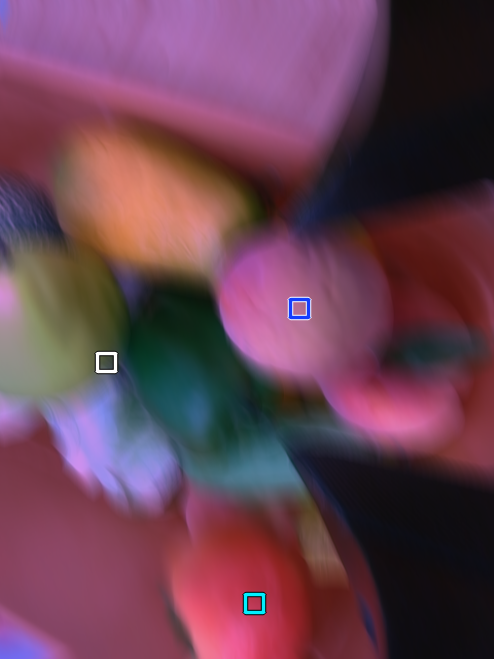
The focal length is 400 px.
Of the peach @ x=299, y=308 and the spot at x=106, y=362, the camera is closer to the peach @ x=299, y=308.
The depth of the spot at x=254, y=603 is 18.7 cm.
